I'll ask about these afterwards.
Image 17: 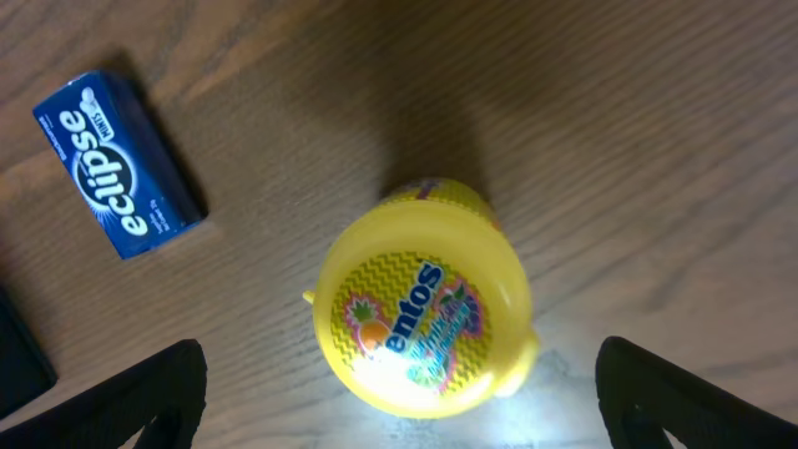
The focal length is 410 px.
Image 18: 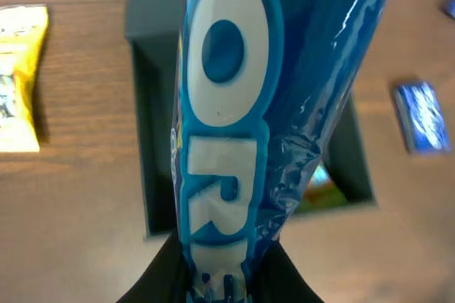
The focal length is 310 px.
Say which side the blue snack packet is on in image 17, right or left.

left

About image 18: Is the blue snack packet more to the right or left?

right

